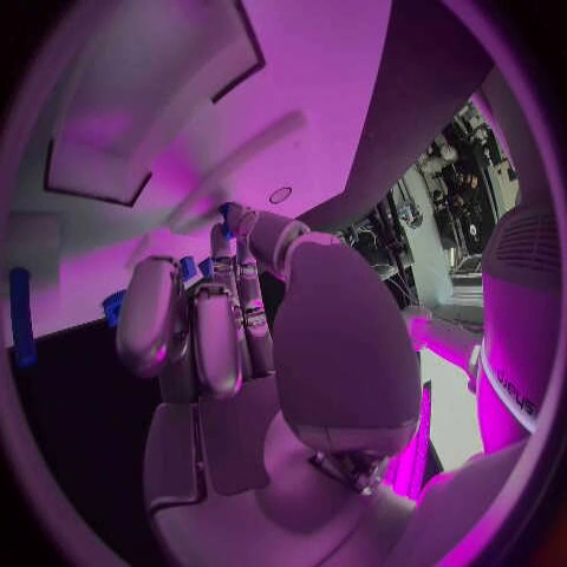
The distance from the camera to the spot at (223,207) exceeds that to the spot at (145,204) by 1.5 inches.
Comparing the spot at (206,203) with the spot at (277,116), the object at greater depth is the spot at (206,203).
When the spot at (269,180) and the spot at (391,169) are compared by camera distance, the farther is the spot at (391,169).
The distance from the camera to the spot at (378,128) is 4.0 inches.
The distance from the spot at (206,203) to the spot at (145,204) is 1.6 inches.
